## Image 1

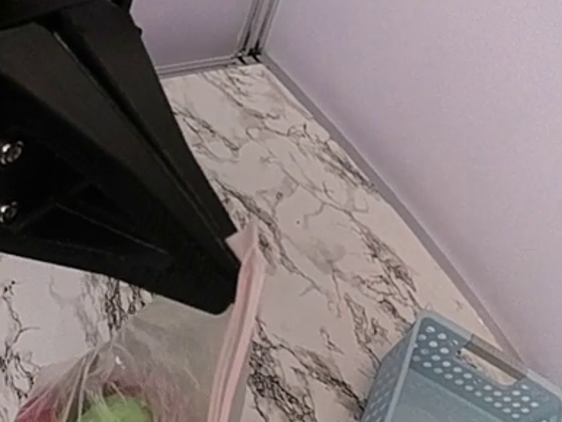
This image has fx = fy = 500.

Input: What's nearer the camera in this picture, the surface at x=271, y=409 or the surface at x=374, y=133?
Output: the surface at x=271, y=409
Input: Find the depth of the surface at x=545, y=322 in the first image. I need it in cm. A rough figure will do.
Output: around 57 centimetres
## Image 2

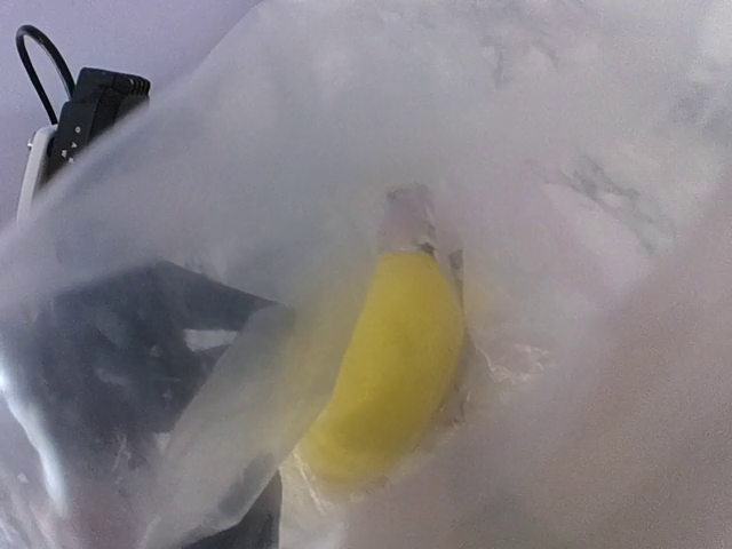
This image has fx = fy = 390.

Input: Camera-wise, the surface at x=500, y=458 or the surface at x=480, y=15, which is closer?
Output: the surface at x=500, y=458
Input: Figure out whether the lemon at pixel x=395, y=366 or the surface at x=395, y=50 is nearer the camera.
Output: the lemon at pixel x=395, y=366
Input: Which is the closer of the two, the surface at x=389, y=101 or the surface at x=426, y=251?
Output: the surface at x=426, y=251
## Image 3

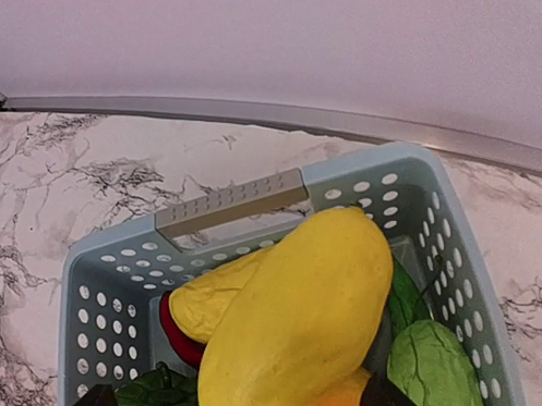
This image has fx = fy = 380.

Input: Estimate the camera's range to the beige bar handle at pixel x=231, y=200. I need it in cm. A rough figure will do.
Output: around 18 centimetres
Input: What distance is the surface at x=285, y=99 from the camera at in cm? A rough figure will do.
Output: around 33 centimetres
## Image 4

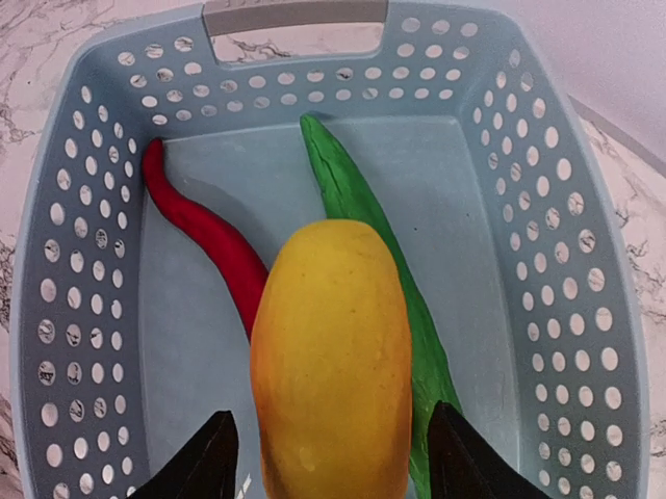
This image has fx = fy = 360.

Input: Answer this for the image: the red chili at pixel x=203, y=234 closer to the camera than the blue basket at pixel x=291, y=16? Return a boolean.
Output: false
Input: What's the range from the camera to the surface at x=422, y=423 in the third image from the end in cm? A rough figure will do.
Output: around 14 centimetres
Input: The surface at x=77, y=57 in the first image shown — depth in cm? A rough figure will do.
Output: around 11 centimetres
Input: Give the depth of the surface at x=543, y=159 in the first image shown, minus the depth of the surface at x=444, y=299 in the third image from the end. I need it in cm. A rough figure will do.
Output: 38 centimetres
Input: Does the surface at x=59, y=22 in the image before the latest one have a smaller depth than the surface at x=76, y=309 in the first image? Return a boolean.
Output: true
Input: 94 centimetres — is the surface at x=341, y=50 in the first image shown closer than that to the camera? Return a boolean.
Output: true
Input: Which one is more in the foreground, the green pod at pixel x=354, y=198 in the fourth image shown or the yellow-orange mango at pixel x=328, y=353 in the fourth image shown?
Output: the yellow-orange mango
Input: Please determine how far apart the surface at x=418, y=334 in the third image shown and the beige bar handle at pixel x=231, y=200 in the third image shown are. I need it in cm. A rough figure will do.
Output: around 11 centimetres
